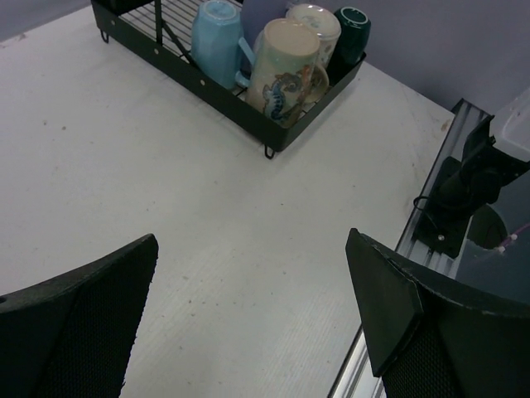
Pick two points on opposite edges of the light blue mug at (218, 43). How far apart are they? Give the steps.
True span ≈ 7.0 cm
Edges: (192, 42), (240, 45)
Apparent span = √((240 − 192)² + (45 − 42)²) = 48 px
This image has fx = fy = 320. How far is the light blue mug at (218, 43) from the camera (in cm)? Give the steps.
Depth = focal length × true span ÷ apparent span = 320 × 7.0 ÷ 48 = 46.7 cm
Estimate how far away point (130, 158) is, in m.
0.458
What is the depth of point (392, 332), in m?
0.100
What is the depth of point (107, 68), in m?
0.535
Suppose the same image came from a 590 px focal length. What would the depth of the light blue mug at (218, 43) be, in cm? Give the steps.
Depth = focal length × true span ÷ apparent span = 590 × 7.0 ÷ 48 = 86.0 cm
